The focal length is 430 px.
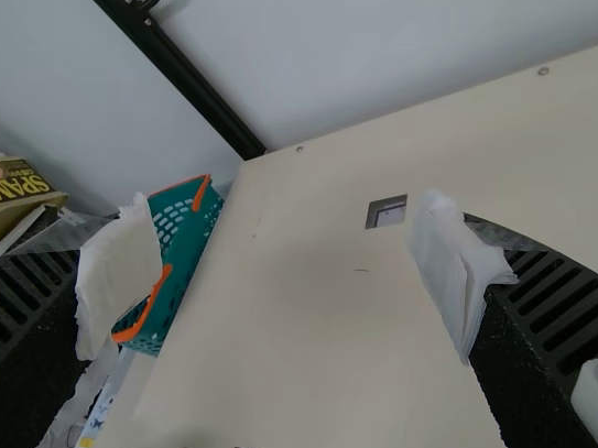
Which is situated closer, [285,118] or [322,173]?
[322,173]

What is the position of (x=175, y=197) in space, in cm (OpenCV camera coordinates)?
(-29.0, -6.2, 102.6)

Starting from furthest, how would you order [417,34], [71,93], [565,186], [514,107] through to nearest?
1. [71,93]
2. [417,34]
3. [514,107]
4. [565,186]

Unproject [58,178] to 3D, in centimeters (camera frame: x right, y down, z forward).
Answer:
(-73.8, -13.9, 134.0)

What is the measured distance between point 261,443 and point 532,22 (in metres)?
0.69

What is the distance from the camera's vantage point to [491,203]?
0.53 metres

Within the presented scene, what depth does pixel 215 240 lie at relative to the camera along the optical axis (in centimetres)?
84.5

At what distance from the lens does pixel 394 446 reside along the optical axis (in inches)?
16.99

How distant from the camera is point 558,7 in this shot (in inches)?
23.51

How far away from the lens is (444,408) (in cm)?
42.5

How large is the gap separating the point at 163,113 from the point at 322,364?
70.1cm

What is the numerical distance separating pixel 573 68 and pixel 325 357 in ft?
1.69

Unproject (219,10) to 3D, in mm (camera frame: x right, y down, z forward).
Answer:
(-137, -369, 748)

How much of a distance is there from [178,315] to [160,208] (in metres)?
0.37

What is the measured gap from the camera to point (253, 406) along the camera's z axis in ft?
1.84

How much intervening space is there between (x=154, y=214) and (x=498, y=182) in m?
0.80

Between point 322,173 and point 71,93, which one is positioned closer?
point 322,173

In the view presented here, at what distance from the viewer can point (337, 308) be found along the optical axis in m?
0.58

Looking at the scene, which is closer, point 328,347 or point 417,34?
point 328,347

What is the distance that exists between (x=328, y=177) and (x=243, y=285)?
0.23 metres

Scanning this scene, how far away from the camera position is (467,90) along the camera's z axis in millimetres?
675

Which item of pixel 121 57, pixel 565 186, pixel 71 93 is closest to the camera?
pixel 565 186

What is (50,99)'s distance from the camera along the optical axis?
104.9cm
